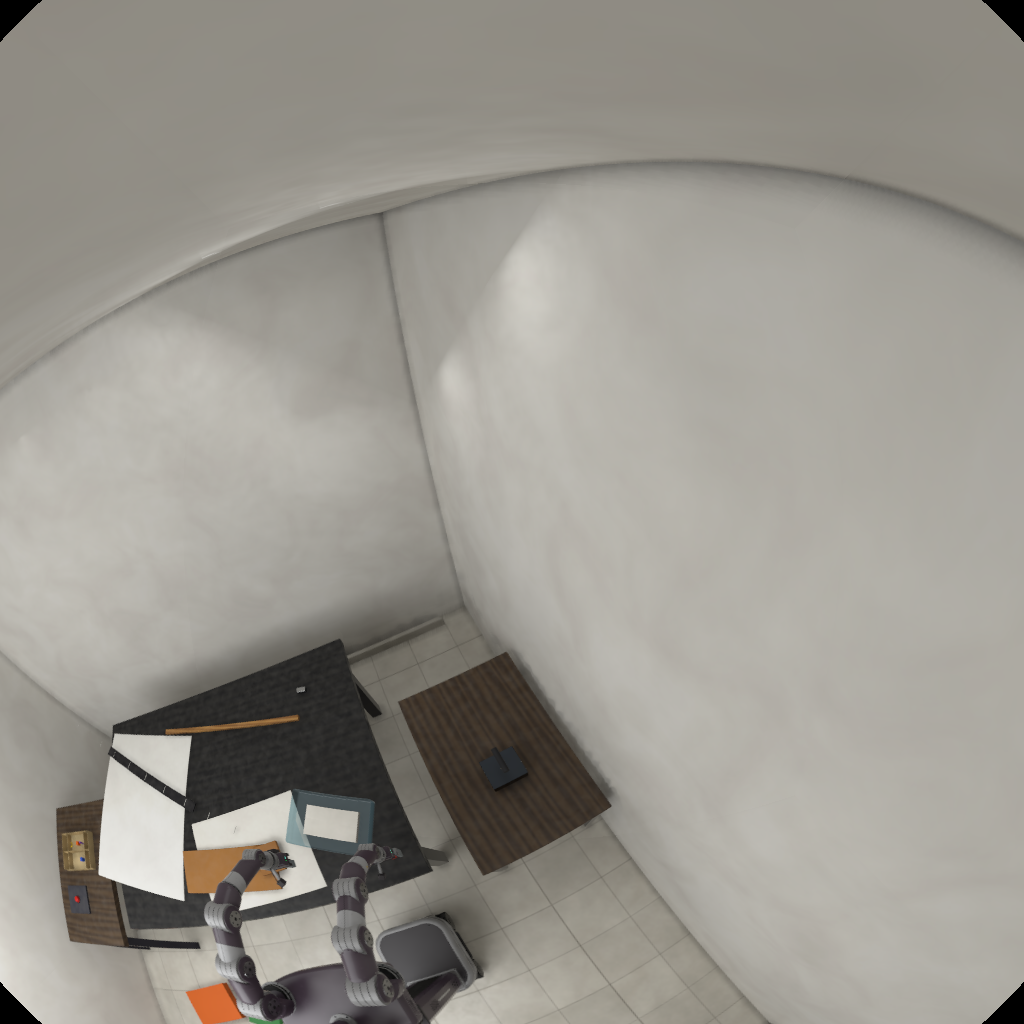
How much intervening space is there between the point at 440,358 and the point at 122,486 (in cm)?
164.9

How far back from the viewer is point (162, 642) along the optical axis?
189.6 centimetres

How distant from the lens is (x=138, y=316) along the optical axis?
1.074 m

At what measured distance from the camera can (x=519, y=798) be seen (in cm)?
145.9

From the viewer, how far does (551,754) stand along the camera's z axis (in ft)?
5.256

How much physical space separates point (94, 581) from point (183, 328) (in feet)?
4.941

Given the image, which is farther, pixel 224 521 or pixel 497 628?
pixel 497 628

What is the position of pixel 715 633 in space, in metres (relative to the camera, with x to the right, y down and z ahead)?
(0.334, 0.200, 0.613)

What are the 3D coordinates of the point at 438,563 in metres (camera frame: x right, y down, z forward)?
(-0.481, 0.337, 2.702)

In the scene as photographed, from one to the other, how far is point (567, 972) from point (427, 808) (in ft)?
4.140

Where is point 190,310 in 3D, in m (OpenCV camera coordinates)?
(-1.294, -0.811, 1.198)

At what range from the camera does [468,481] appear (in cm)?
164.4

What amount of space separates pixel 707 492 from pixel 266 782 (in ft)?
6.885

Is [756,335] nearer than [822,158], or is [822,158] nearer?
[822,158]

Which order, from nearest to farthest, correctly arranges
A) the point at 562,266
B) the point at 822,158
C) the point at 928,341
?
the point at 822,158, the point at 928,341, the point at 562,266

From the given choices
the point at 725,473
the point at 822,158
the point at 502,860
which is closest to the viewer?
the point at 822,158

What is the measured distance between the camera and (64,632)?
143.6cm

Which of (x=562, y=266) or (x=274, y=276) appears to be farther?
(x=274, y=276)

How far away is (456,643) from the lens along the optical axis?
283.5cm

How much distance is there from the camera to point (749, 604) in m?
0.523

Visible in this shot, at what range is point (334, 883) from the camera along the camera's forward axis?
762 mm

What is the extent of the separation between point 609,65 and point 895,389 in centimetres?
34.6

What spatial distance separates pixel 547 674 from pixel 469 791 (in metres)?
0.621
